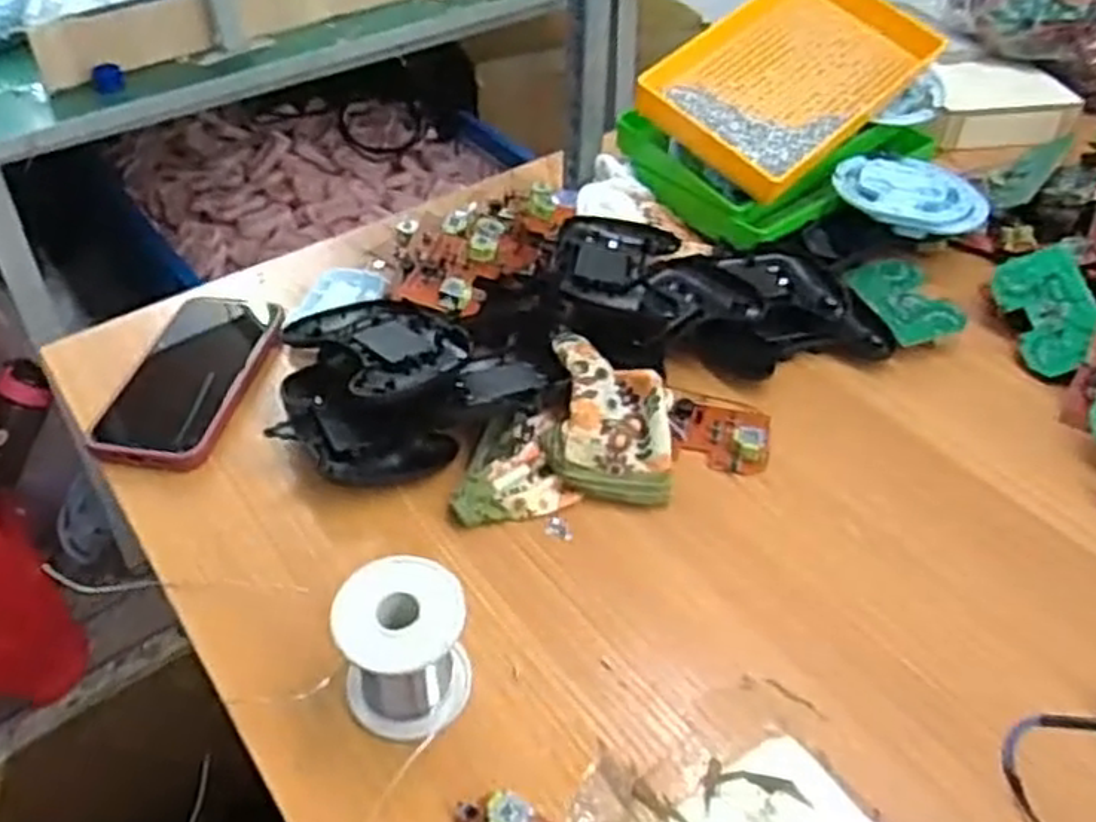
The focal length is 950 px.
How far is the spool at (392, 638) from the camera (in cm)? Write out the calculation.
Edges: (400, 555), (400, 742)
True span ≈ 9.3 cm
Apparent span = 742 − 555 = 187 px
Depth = focal length × true span / apparent span = 950 × 9.3 / 187 = 47.2 cm
